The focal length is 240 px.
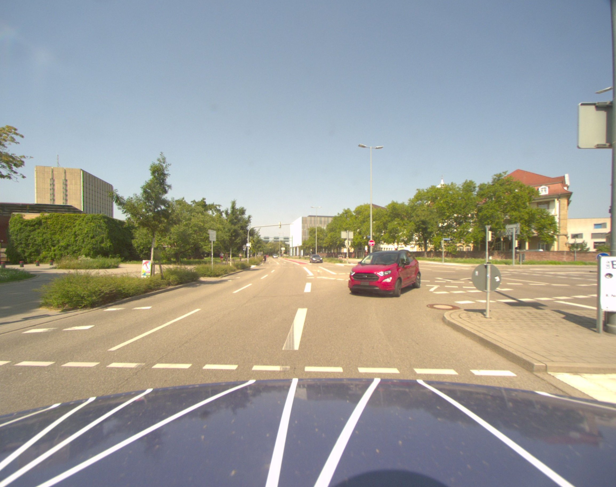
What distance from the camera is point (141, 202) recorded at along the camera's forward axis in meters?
10.1

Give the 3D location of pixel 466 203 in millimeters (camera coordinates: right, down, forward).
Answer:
(34980, -8656, 56822)

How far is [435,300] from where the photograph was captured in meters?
8.46

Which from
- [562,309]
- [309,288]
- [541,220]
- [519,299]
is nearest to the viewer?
[562,309]

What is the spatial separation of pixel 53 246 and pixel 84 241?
3.25 meters

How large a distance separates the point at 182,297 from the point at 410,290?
960 centimetres

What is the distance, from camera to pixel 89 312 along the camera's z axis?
674 cm

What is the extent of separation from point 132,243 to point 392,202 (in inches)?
2404

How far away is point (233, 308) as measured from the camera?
7433mm

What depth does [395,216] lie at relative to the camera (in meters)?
73.1

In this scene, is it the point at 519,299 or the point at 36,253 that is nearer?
the point at 519,299

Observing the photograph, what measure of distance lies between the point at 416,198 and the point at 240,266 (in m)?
53.2

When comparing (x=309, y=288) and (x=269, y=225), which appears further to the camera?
(x=269, y=225)

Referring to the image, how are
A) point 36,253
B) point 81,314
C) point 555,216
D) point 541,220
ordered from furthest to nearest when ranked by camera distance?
point 555,216, point 541,220, point 36,253, point 81,314

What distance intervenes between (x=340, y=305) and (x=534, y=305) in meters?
5.77

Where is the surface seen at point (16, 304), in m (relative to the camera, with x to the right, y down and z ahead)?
(-9.53, 1.99, 7.29)

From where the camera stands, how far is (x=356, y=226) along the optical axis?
78804 mm

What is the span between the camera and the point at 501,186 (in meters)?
52.8

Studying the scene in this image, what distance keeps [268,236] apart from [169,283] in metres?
69.1

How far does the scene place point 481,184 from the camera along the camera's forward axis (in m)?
57.7

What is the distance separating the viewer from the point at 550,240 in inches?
1990

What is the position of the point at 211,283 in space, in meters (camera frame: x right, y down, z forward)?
(-5.89, 2.41, 14.17)

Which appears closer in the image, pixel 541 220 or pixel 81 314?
pixel 81 314
